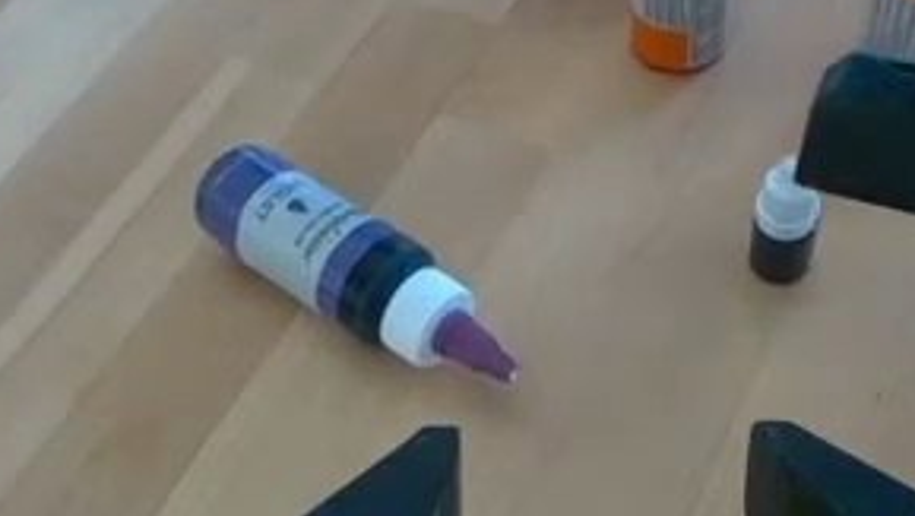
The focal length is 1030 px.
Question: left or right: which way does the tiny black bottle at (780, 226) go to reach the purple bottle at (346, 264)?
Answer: Left

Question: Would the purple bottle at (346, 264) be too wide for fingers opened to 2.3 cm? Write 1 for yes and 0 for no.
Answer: 1

